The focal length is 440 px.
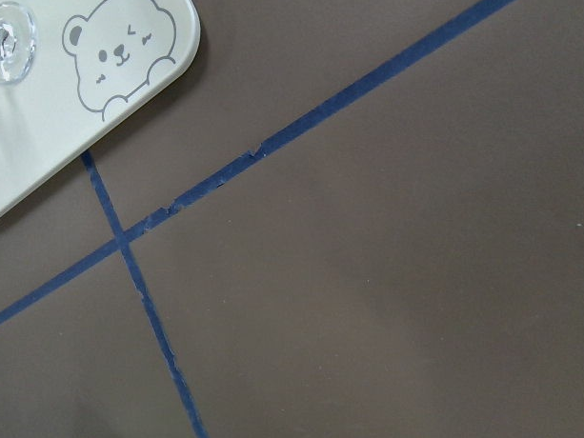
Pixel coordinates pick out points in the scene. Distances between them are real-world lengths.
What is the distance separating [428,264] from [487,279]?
32mm

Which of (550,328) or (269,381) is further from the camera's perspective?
(269,381)

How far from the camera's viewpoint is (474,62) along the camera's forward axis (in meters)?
0.238

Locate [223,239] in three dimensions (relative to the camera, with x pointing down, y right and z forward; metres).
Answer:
(0.014, -0.048, 0.306)

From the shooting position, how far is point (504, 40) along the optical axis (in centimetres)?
23.2

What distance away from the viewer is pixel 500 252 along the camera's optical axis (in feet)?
0.780

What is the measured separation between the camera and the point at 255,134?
29.2 centimetres

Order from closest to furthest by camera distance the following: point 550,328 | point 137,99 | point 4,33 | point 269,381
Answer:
point 550,328 < point 269,381 < point 137,99 < point 4,33

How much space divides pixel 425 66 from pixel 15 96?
34.0 centimetres

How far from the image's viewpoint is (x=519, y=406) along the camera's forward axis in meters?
0.237

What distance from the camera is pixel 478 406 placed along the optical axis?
0.805ft

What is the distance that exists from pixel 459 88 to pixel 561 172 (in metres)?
0.069

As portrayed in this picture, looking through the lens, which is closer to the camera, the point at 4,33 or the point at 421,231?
the point at 421,231

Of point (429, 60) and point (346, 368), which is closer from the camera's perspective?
point (429, 60)

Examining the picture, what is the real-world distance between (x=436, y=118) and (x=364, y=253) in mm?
89

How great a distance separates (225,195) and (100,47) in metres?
0.159

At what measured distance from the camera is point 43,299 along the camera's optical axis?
378 millimetres

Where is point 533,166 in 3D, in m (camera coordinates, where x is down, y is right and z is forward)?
(-0.028, 0.127, 0.230)

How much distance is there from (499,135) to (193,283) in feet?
0.718

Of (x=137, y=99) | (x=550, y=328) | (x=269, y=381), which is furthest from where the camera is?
(x=137, y=99)

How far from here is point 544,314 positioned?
0.231m

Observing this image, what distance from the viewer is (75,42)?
13.77 inches

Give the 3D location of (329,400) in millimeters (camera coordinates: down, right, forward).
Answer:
(115, 24, 280)
